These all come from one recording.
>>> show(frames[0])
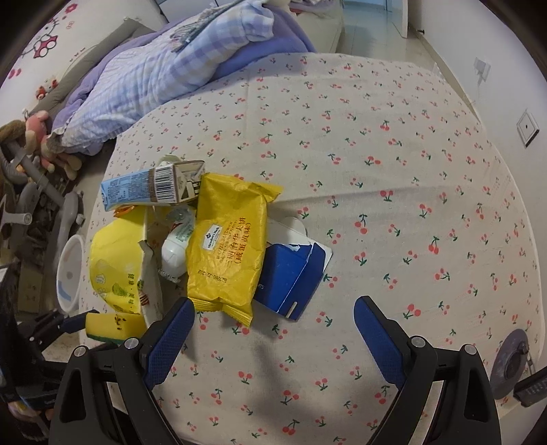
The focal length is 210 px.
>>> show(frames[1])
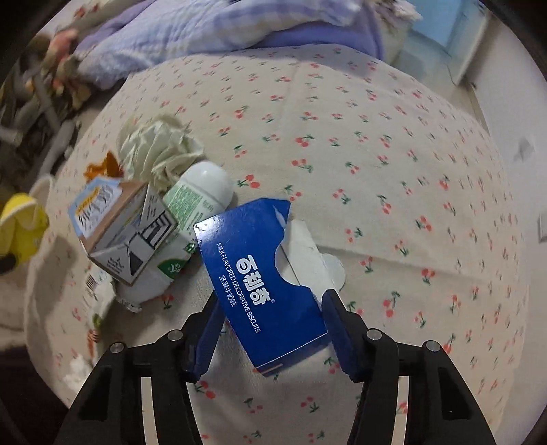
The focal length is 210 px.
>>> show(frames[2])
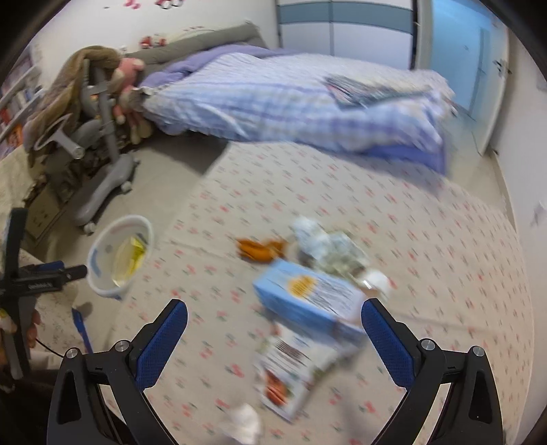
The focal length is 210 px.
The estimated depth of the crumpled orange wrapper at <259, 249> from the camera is 26.6 centimetres.
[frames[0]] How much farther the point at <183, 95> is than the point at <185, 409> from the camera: 18.3 centimetres.
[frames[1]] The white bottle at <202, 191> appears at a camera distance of 12.5 centimetres.
